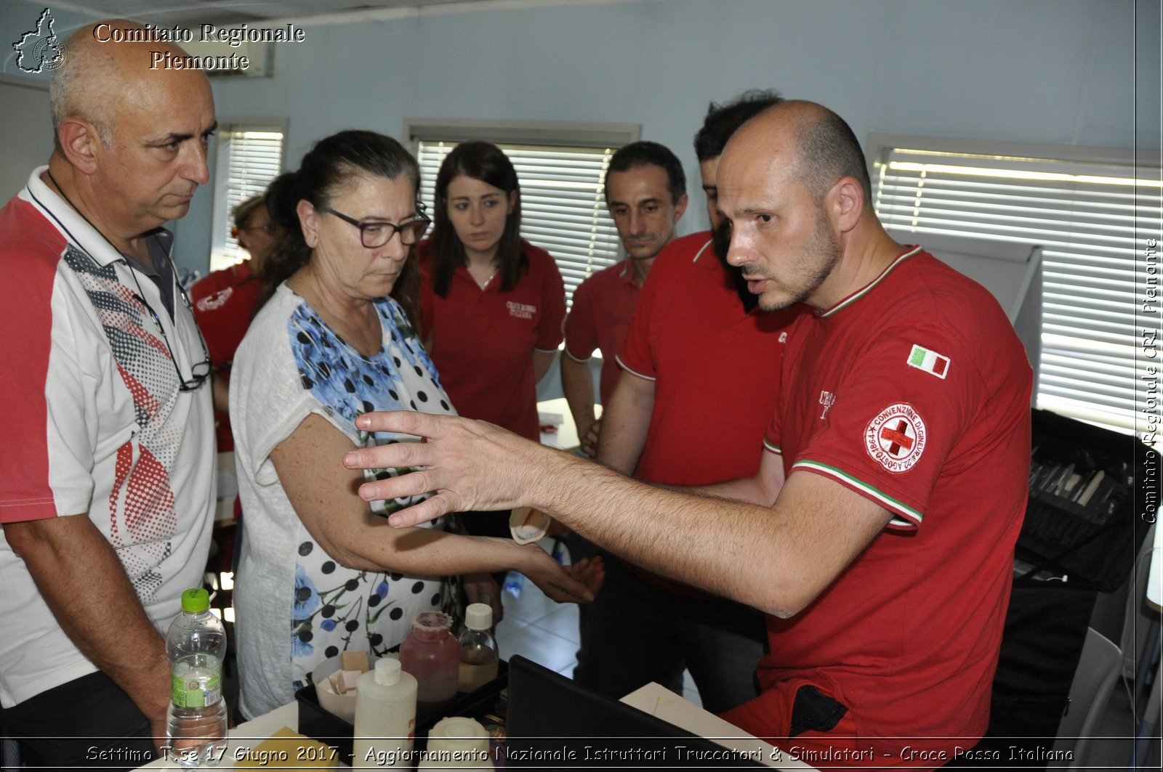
Report the depth value at the bottle with brown liquid at <477, 649>.
~151 cm
Determine whether the floral blue and white top at <276, 536> or the bottle with red liquid at <432, 657> is closer to the camera.
the bottle with red liquid
camera to the man in red t-shirt at <657, 445> longer than camera to the woman with eyeglasses at <310, 433>? (Y/N)
Y
What's the length of the vector from pixel <972, 454> to the bottle with red liquid at <432, 657>?
~79 cm
